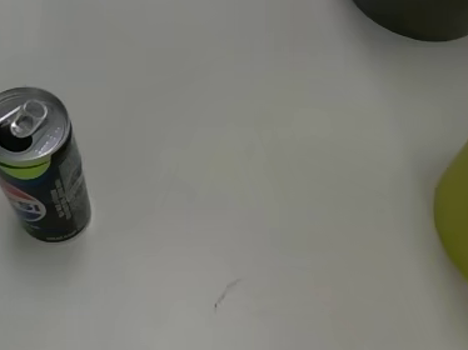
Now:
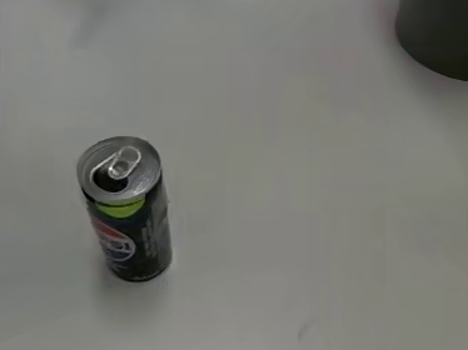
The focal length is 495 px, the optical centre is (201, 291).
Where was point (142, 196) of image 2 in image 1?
[47, 158]
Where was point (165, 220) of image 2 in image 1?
[80, 178]
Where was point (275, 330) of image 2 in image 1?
[195, 297]
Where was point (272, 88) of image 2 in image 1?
[208, 32]
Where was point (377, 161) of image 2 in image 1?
[311, 121]
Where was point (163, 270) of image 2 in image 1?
[81, 230]
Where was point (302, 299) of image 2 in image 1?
[223, 265]
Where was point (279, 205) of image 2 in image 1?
[207, 164]
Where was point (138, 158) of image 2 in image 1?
[44, 113]
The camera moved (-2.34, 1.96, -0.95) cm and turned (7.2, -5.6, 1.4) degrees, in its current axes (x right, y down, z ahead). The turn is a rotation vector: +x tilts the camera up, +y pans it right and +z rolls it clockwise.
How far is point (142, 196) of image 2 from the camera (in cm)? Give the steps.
Same point in image 1: (47, 158)
Lens distortion: small
Without the rotation = (47, 158) rotated by (-7.2, 5.6, -1.4) degrees = (99, 228)
Parallax in x = 99 - 142 = -43 px
Pixels from centre = 99 - 201 = -102 px
Depth = (focal length * move right - pixels from centre * move ahead) / parallax = (495 * (-2.34) - (-102) * (-0.95)) / (-43) = (-1158.3 - 96.9) / (-43) = -1255.2 / (-43) = 29.2 cm
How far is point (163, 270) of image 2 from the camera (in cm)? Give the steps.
Same point in image 1: (81, 230)
Lens distortion: small
Without the rotation = (81, 230) rotated by (-7.2, 5.6, -1.4) degrees = (131, 295)
Parallax in x = 131 - 163 = -32 px
Pixels from centre = 131 - 201 = -70 px
Depth = (focal length * move right - pixels from centre * move ahead) / parallax = (495 * (-2.34) - (-70) * (-0.95)) / (-32) = (-1158.3 - 66.5) / (-32) = -1224.8 / (-32) = 38.3 cm
